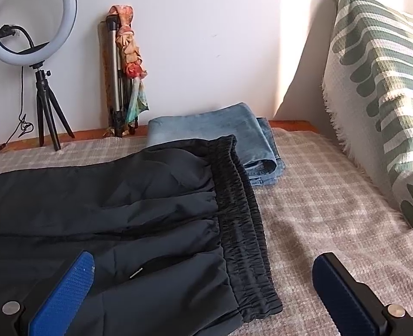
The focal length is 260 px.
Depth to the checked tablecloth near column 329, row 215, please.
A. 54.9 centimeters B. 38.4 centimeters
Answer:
B.
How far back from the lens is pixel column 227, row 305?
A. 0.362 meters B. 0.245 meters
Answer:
B.
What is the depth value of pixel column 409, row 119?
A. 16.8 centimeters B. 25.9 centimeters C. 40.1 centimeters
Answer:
C.
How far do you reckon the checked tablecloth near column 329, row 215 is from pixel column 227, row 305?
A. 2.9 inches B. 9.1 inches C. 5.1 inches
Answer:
B.
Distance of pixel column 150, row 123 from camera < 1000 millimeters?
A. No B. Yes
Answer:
B.
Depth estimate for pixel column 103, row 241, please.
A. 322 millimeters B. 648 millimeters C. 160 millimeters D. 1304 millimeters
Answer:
A.
